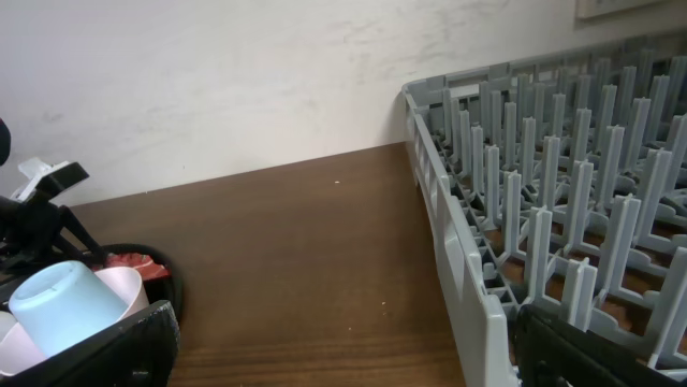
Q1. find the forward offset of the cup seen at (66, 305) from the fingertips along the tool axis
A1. That'd be 15.3 cm.

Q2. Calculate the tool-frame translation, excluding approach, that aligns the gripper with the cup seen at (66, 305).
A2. It's 23.5 cm left and 13.9 cm down.

